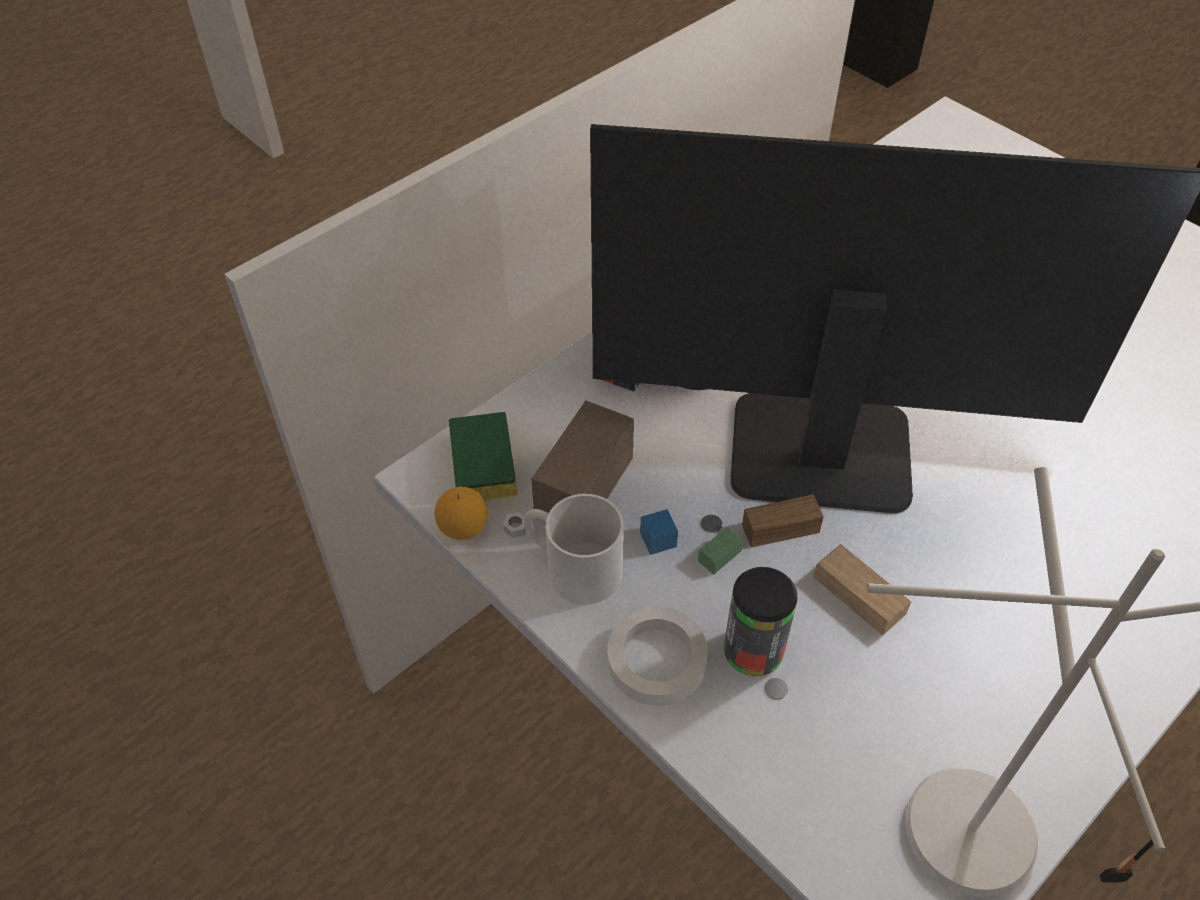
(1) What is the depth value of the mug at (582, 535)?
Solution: The depth is 4.3 ft.
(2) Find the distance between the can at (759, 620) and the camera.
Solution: About 3.7 ft.
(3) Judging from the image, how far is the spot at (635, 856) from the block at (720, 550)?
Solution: About 3.0 ft apart.
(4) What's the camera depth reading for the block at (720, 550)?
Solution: I'd say 4.3 ft.
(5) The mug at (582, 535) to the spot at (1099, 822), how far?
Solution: About 4.2 ft.
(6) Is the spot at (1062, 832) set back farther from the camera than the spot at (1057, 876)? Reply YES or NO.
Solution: NO
